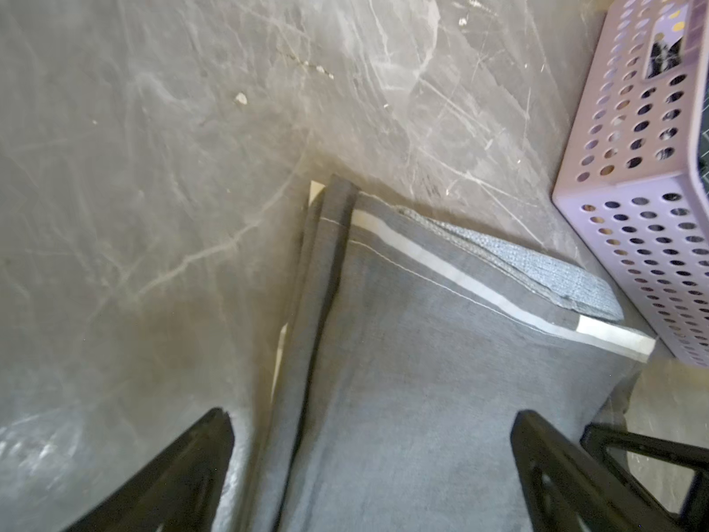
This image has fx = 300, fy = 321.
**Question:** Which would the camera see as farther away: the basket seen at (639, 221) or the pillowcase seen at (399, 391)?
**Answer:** The basket

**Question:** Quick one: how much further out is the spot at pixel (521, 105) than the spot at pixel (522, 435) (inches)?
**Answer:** 5.0 inches

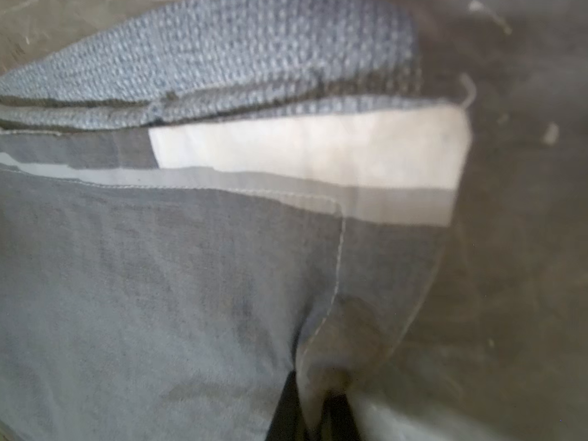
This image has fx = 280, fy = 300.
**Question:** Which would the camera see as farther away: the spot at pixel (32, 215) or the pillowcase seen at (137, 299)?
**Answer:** The spot at pixel (32, 215)

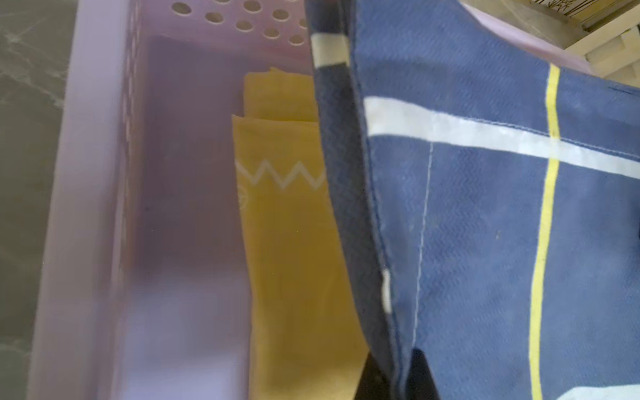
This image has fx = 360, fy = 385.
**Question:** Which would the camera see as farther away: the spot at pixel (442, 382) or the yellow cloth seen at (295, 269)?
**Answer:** The yellow cloth seen at (295, 269)

